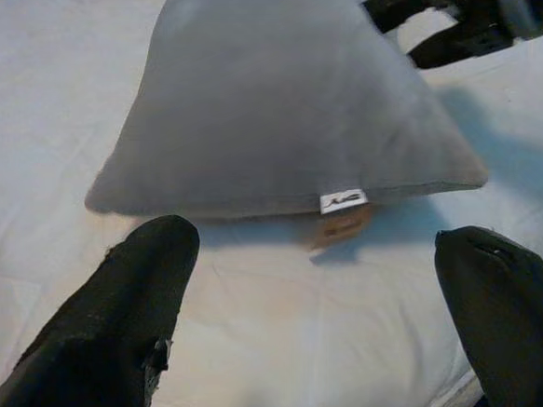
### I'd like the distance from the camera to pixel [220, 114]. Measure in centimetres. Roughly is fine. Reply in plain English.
Looking through the camera, pixel [220, 114] is about 25 cm away.

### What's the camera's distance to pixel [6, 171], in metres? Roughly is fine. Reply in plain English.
The z-distance from the camera to pixel [6, 171] is 0.44 m.

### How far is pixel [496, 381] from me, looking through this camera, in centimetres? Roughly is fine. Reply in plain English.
Measured from the camera, pixel [496, 381] is 7 cm away.

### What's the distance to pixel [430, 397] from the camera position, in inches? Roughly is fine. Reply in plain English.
The camera sees pixel [430, 397] at a depth of 11 in.

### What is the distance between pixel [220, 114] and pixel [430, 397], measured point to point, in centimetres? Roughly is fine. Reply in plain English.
Going straight from pixel [220, 114] to pixel [430, 397] covers 25 cm.

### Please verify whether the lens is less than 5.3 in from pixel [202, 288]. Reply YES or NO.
NO.

